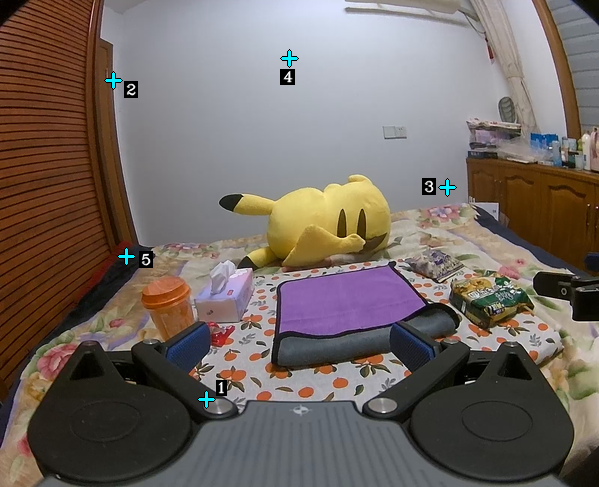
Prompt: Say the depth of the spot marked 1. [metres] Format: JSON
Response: {"estimate_m": 0.06}

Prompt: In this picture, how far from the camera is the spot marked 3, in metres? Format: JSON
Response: {"estimate_m": 1.87}

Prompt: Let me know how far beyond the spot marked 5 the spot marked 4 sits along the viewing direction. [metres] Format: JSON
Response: {"estimate_m": 0.67}

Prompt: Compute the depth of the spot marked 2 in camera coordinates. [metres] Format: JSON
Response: {"estimate_m": 1.45}

